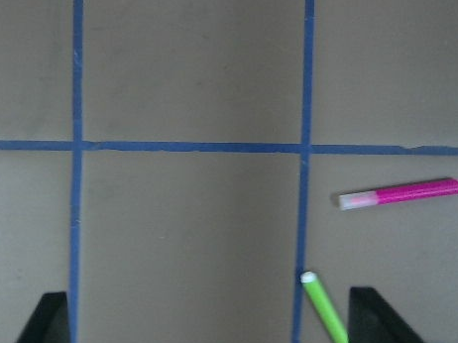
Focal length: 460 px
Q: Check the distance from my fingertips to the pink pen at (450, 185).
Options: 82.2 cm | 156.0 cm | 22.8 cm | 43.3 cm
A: 43.3 cm
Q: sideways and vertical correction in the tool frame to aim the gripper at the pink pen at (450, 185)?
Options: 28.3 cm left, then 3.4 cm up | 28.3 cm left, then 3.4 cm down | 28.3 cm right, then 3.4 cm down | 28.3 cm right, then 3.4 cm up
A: 28.3 cm right, then 3.4 cm down
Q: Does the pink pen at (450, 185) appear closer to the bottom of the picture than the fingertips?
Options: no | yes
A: no
